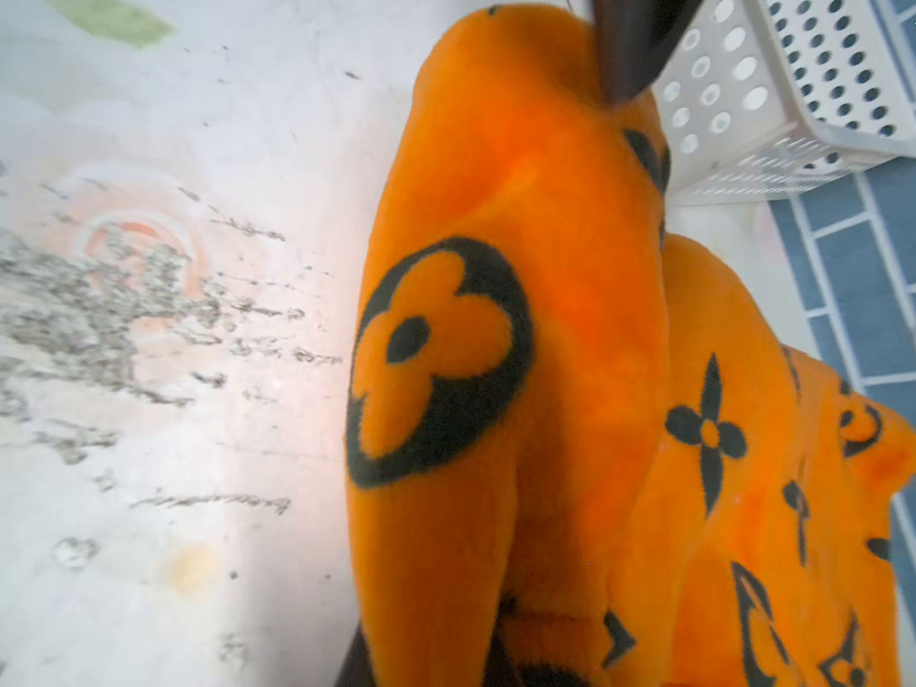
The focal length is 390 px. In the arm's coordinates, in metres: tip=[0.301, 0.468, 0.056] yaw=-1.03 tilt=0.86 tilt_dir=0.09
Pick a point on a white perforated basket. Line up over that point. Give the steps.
White perforated basket: pixel (783, 104)
Where the gripper would land: (362, 546)
Offset right in the image: about 0.192 m
Offset up in the image: about 0.194 m
Image right, in the arm's axes = (cos(yaw), sin(yaw)) = (cos(-1.03), sin(-1.03)) = (0.515, -0.857)
Image up, in the arm's axes = (-sin(yaw), cos(yaw)) = (0.857, 0.515)
Move = offset right * image right + offset up * image up = 0.192 * (0.515, -0.857) + 0.194 * (0.857, 0.515) = (0.265, -0.065) m
Goal = tip + move = (0.301, 0.468) + (0.265, -0.065) = (0.566, 0.403) m
Distance to move = sqrt(0.265^2 + (-0.065)^2) = 0.273 m
Lined up to begin with (within 0.02 m)? 0.273 >= 0.02, so no
